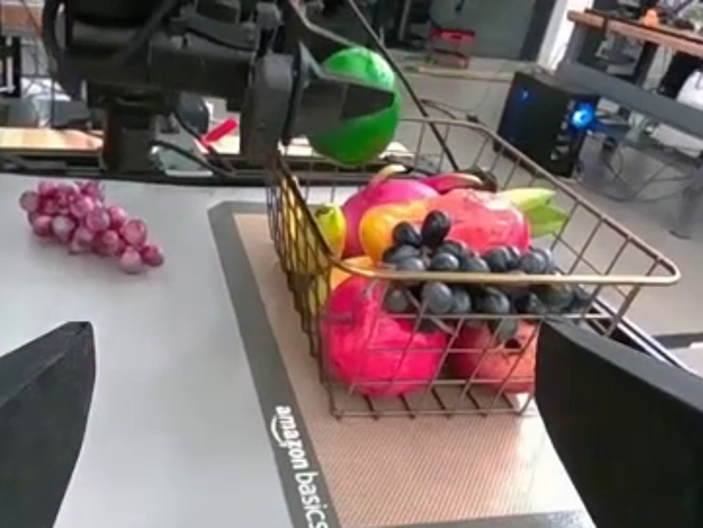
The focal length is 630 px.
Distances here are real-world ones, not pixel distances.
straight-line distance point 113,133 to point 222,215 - 5.5 inches.
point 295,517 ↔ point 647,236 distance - 120.8 inches.
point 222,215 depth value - 24.4 inches.
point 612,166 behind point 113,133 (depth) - 124.7 inches.
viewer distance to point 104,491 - 12.5 inches.
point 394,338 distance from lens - 15.1 inches.
